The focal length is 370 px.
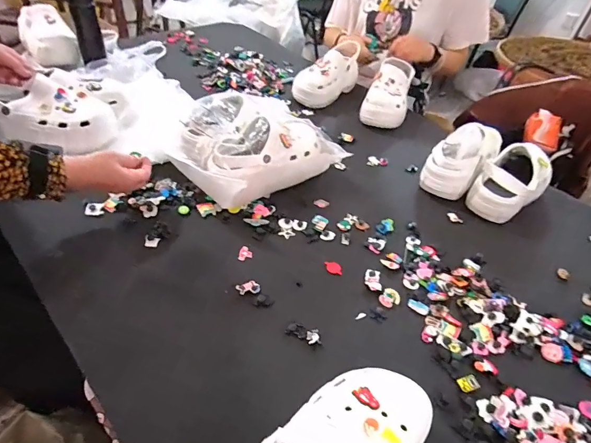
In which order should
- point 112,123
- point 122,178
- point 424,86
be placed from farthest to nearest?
1. point 424,86
2. point 112,123
3. point 122,178

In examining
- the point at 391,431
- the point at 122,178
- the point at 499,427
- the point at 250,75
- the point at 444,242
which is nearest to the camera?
the point at 391,431

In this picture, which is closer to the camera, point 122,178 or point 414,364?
point 414,364

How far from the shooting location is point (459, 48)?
4.228 feet

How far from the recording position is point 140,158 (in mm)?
631

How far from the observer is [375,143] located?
36.92 inches

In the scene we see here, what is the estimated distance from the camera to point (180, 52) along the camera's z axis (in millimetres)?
1198

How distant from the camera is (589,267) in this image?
689mm

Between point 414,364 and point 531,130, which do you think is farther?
point 531,130

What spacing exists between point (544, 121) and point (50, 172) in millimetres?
1589

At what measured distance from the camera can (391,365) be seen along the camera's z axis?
486mm

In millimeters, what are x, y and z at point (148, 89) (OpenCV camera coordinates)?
(-350, -309, 904)

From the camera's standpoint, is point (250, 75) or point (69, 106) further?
point (250, 75)

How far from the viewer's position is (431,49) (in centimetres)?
116.7

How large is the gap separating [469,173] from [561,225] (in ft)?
0.74

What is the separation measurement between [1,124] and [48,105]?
0.09 metres

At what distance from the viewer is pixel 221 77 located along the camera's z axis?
3.578 ft

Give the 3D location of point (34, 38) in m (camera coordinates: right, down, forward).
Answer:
(-0.661, -0.458, 0.969)

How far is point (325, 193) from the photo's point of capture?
2.505ft

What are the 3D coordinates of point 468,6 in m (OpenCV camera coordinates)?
(0.532, -0.659, 1.224)

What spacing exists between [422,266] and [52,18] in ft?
3.51

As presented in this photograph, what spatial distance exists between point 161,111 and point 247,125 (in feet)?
1.02

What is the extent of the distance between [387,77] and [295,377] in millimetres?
807
